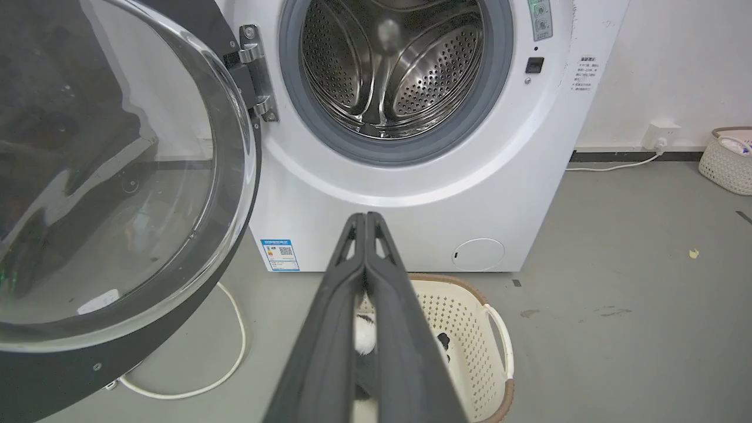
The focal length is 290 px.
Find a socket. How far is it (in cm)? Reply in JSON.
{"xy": [661, 134], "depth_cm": 95.0}
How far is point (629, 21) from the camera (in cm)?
78.0
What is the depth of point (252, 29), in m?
0.394
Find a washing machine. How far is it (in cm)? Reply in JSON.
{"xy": [249, 87], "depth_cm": 40.5}
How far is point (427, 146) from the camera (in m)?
0.497
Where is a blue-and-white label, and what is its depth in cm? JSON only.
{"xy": [278, 247], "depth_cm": 64.3}
